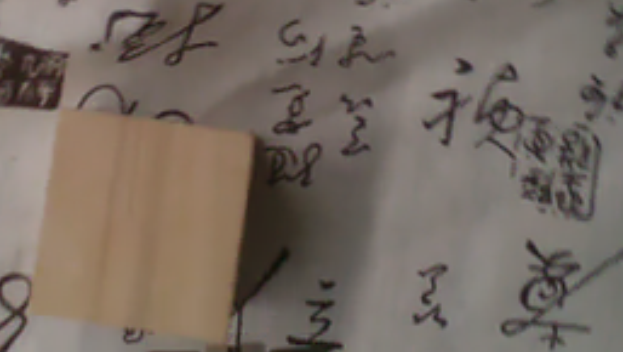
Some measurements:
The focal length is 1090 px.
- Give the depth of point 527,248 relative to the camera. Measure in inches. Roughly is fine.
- 15 inches
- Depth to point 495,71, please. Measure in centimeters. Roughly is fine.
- 37 centimeters
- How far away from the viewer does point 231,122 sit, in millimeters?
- 371 millimeters
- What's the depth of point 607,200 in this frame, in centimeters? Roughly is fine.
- 37 centimeters
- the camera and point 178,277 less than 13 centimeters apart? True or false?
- False
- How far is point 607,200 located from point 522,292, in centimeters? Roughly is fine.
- 4 centimeters
